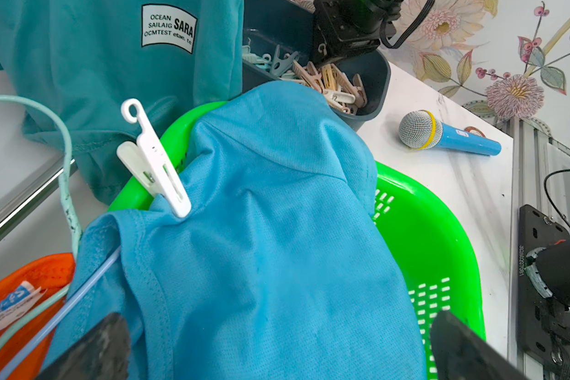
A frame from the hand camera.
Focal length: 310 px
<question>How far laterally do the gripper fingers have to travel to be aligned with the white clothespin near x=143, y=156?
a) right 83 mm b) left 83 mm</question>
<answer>b) left 83 mm</answer>
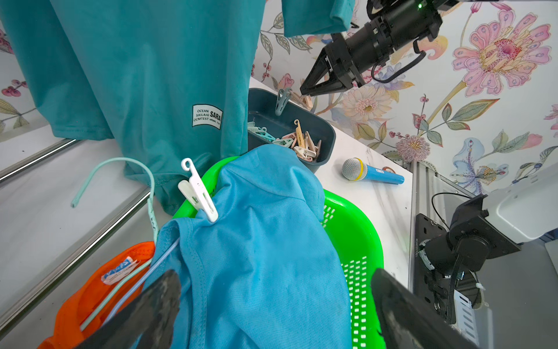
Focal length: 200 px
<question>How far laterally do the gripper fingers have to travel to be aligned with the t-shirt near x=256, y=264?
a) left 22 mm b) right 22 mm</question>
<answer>a) left 22 mm</answer>
